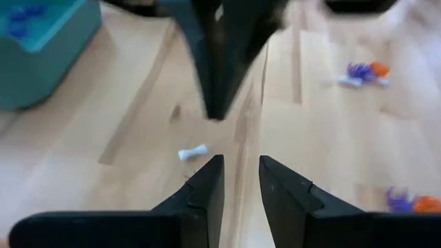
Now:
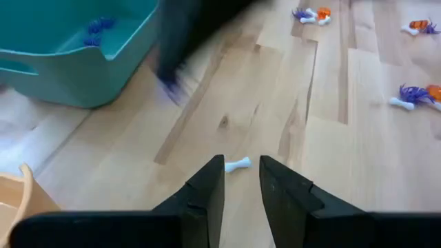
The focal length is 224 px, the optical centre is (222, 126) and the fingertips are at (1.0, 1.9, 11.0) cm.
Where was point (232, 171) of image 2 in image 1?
[187, 158]
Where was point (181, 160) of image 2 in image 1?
[131, 158]
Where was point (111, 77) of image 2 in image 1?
[40, 72]
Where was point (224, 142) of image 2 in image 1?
[177, 132]
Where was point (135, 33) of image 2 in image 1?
[65, 19]
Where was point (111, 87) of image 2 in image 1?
[43, 83]
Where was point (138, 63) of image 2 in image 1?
[76, 54]
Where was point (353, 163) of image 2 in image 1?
[308, 141]
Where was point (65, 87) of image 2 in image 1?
out of view
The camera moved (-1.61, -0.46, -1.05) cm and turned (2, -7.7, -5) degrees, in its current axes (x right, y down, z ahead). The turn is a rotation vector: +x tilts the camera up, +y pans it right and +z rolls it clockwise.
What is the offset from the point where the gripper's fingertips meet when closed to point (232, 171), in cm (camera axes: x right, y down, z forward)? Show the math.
Match in image 1: (187, 158)
Lens distortion: small
With the camera's turn undone = (187, 158) rotated by (-2, 7.7, 5) degrees = (214, 164)
Parallax in x = 214 - 232 = -18 px
Pixels from centre = 214 - 222 = -8 px
Depth = (focal length · move right - pixels from centre · move ahead) / parallax = (224 · (-1.61) - (-8) · (-1.05)) / (-18) = (-360.64 - 8.4) / (-18) = -369.04 / (-18) = 20.5 cm
Right of the camera = (x - centre x) · depth / focal length = (232 - 222) · 20.5 / 224 = 0.9 cm
Down from the camera = (y - centre y) · depth / focal length = (171 - 126) · 20.5 / 224 = 4.1 cm
Offset = (right, down, depth) - fingertips = (0.9, 4.1, 20.5) - (1.0, 1.9, 11.0) = (-0.1, 2.2, 9.5) cm
Between the fingers? no
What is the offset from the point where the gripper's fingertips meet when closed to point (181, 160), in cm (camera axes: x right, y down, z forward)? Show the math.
Match in image 1: (131, 158)
Lens distortion: small
With the camera's turn undone = (131, 158) rotated by (-2, 7.7, 5) degrees = (161, 158)
Parallax in x = 161 - 181 = -20 px
Pixels from centre = 161 - 222 = -61 px
Depth = (focal length · move right - pixels from centre · move ahead) / parallax = (224 · (-1.61) - (-61) · (-1.05)) / (-20) = (-360.64 - 64.05) / (-20) = -424.69 / (-20) = 21.2 cm
Right of the camera = (x - centre x) · depth / focal length = (181 - 222) · 21.2 / 224 = -3.9 cm
Down from the camera = (y - centre y) · depth / focal length = (160 - 126) · 21.2 / 224 = 3.2 cm
Offset = (right, down, depth) - fingertips = (-3.9, 3.2, 21.2) - (1.0, 1.9, 11.0) = (-4.9, 1.3, 10.2) cm
Between the fingers? no
